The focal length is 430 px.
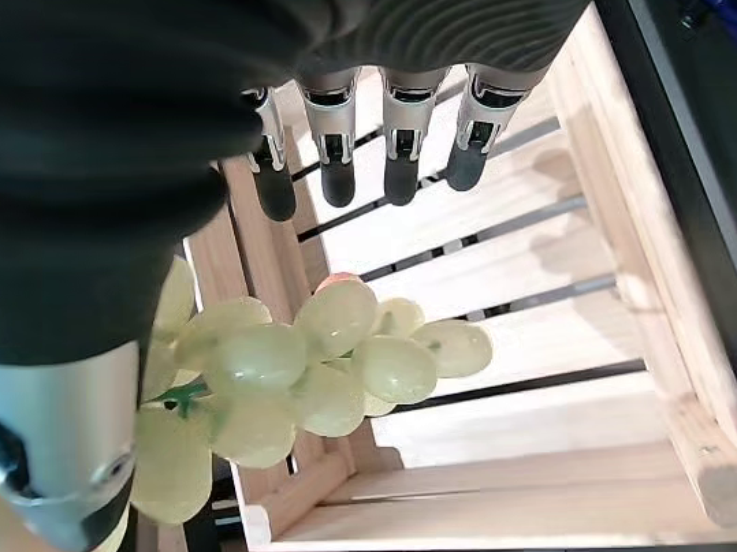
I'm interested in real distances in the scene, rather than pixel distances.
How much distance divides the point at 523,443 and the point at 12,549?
0.377 metres

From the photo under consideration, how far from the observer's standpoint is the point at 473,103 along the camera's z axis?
0.141 m

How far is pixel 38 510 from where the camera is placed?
6.7cm

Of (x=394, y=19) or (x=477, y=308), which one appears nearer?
(x=394, y=19)

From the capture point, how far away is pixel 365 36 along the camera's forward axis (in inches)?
3.32

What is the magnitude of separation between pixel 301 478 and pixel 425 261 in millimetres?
244

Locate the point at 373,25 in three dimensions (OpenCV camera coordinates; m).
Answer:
(0.001, -0.045, 0.081)

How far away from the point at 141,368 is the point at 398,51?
7.7 cm

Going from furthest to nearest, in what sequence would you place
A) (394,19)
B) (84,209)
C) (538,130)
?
(538,130), (394,19), (84,209)

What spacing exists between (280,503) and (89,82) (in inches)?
14.97

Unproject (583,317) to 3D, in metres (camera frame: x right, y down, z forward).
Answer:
(0.188, 0.037, 0.376)

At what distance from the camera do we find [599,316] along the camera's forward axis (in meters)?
0.370

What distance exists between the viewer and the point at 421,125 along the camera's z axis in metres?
0.158

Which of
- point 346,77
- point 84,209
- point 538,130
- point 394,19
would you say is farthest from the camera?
point 538,130

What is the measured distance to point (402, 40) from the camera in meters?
0.086

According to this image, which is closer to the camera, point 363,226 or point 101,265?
point 101,265

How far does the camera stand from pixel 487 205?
1.381 ft

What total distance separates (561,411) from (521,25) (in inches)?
14.32

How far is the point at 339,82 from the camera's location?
13.6cm

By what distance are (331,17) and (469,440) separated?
41.2 cm

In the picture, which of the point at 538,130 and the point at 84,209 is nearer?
the point at 84,209

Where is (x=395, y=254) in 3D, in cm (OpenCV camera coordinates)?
(3.0, -2.2, 46.4)

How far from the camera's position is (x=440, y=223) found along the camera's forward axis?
0.441m
